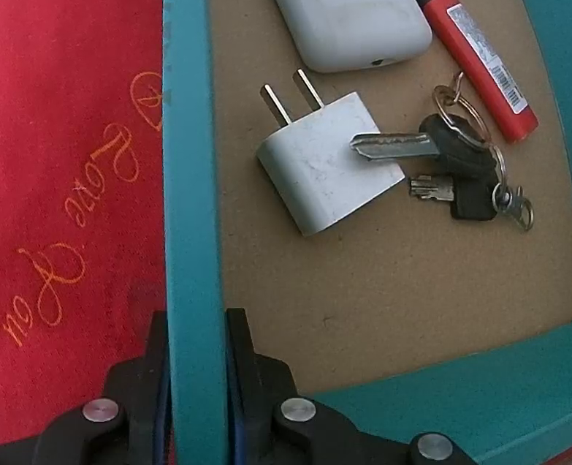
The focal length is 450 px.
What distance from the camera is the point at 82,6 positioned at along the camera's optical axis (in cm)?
17.3

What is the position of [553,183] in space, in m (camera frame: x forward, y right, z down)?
(0.197, 0.137, -0.023)

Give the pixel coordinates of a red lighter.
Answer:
(471,50)

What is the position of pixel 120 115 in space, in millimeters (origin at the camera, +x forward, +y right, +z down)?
(170, -66, -49)

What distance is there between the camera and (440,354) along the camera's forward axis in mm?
171

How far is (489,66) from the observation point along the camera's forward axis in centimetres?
17.4

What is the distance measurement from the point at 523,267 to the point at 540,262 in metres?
0.014

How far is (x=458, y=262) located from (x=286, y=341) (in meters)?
0.078

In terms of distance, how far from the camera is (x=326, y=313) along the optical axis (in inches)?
6.26

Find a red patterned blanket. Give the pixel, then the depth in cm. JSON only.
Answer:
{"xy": [55, 24], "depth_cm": 16.9}

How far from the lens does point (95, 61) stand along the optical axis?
0.171 metres

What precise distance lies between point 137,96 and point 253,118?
5.3cm

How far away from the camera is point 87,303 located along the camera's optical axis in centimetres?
15.6

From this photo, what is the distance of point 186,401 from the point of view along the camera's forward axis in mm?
82

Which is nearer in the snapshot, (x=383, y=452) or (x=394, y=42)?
(x=383, y=452)

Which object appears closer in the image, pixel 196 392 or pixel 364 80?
pixel 196 392

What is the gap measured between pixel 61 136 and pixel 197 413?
133mm

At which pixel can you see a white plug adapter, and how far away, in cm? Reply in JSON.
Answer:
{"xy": [325, 159], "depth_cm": 14.6}

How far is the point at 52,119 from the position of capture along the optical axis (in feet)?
0.536
